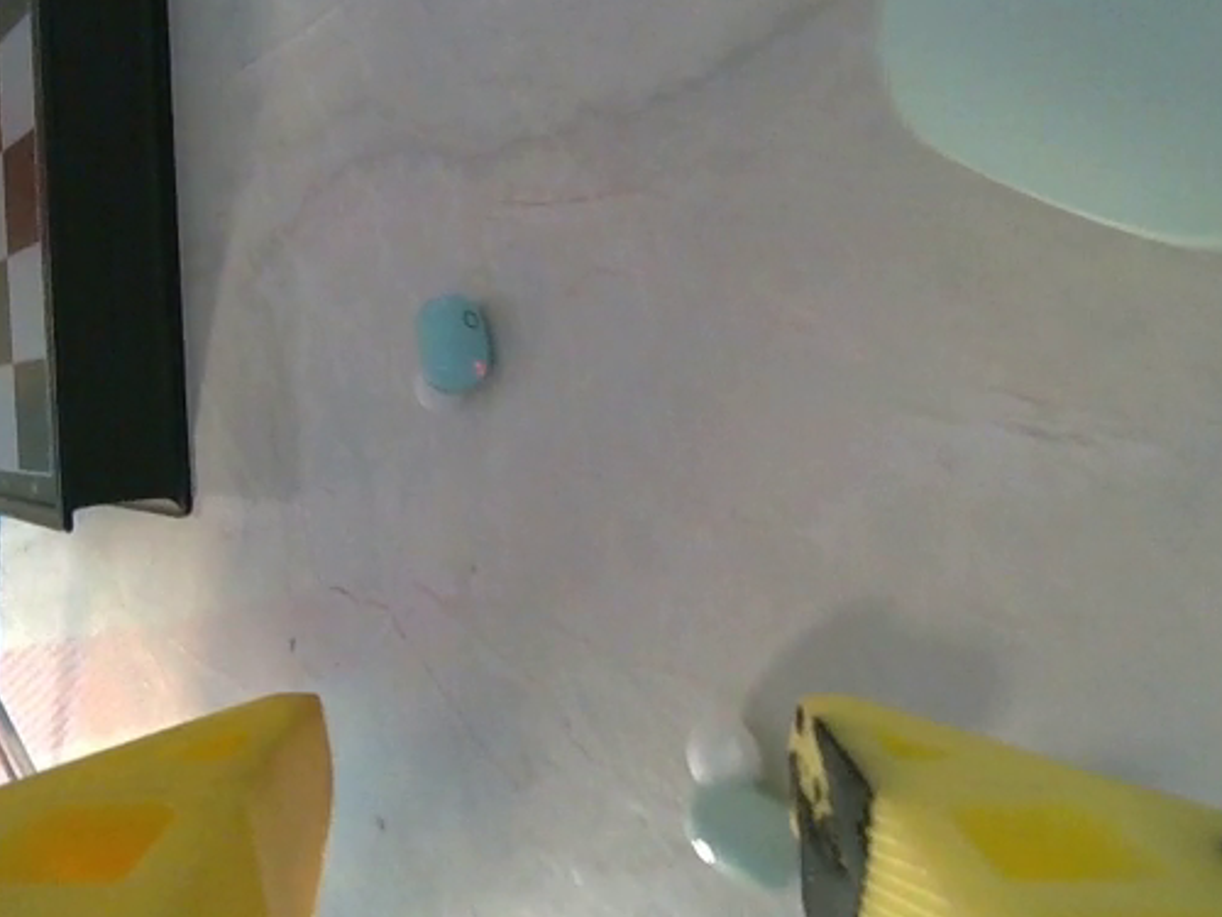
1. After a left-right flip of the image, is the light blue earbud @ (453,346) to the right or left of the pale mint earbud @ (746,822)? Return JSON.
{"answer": "right"}
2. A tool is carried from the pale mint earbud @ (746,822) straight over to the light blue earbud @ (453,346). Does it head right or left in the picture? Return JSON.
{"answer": "left"}
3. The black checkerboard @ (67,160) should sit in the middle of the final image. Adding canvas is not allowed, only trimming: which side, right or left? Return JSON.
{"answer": "right"}
